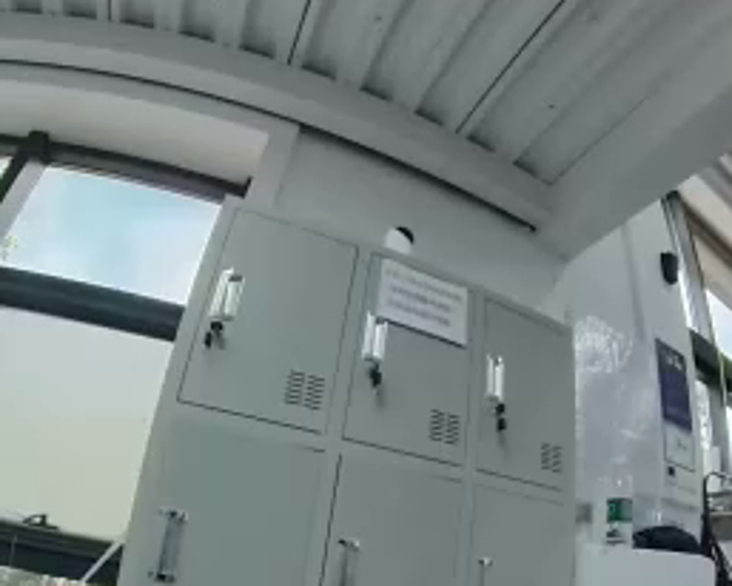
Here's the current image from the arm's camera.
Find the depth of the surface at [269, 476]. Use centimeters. 64.4cm
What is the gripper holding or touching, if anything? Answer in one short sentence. No gripper is in view, and nothing can be seen being held or touched.
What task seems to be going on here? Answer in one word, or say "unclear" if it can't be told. Unclear
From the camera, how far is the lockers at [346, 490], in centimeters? 67.8cm
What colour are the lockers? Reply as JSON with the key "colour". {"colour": "grey"}
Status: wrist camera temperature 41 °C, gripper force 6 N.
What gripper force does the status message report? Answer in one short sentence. The gripper force is 6 N.
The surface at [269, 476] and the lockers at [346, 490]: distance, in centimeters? 13.8cm
